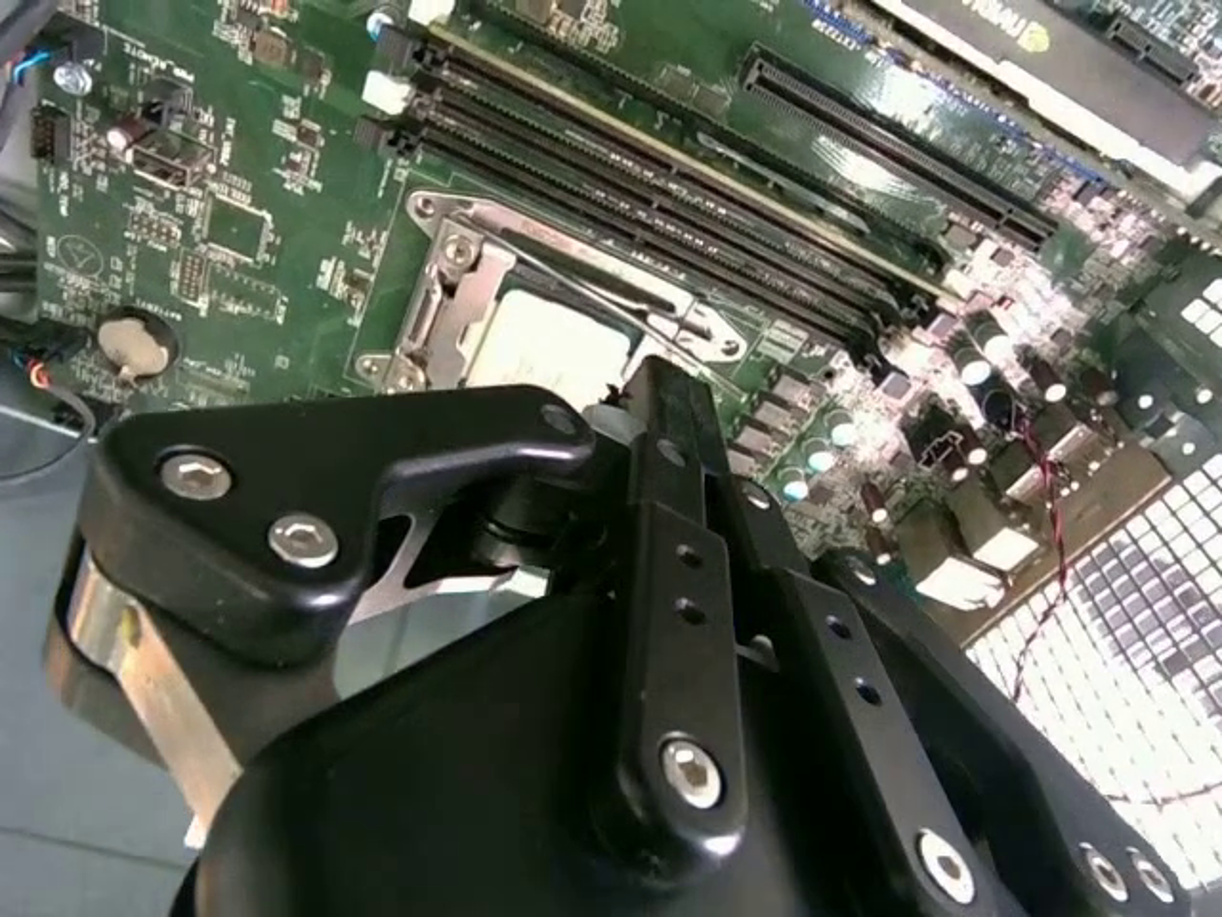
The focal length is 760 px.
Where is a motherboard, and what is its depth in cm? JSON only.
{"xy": [888, 218], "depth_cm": 19.8}
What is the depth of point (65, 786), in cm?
17.5
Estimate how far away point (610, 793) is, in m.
0.061
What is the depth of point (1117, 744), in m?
0.189
